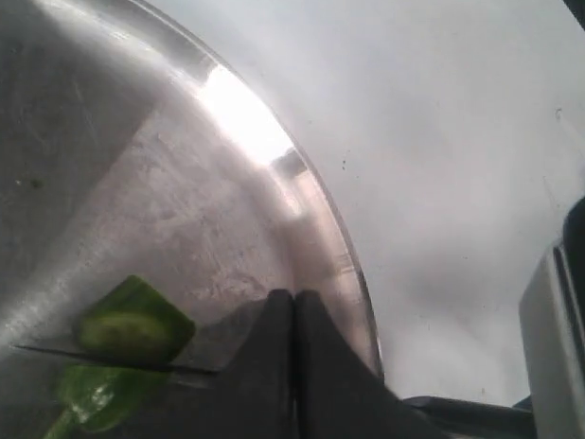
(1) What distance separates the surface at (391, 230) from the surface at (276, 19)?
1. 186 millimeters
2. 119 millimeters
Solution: 2
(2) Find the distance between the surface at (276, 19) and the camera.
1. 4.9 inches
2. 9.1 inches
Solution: 2
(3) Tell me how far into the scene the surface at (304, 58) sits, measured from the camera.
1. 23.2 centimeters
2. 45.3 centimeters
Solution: 1
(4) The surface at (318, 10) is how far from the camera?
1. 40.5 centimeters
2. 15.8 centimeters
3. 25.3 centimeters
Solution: 3
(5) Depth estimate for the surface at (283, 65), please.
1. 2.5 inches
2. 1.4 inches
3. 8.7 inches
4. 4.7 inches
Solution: 3
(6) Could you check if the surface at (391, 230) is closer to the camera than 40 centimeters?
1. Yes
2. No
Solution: 1
